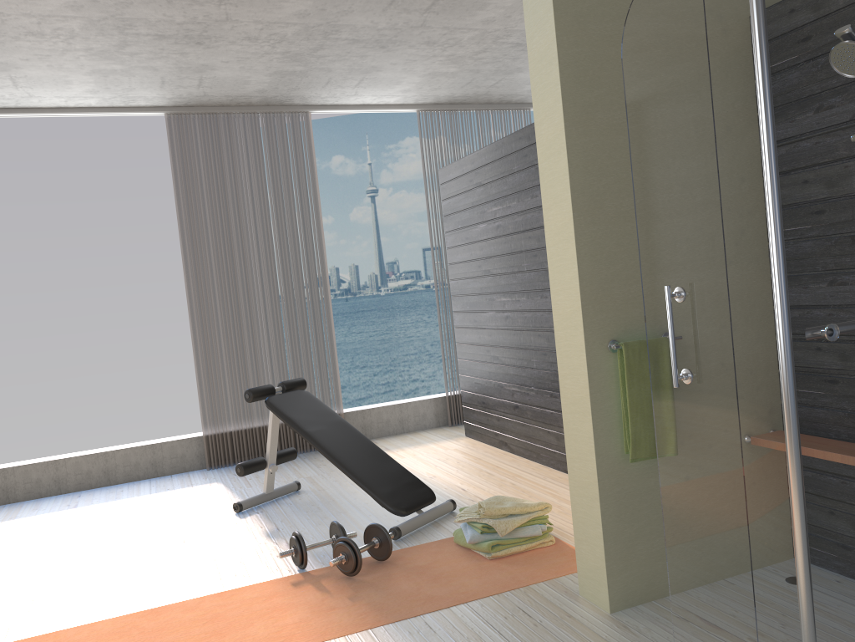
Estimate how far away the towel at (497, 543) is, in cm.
347.5
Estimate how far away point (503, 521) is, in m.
3.470
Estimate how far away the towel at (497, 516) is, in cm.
348.6
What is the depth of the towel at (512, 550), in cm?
347.6
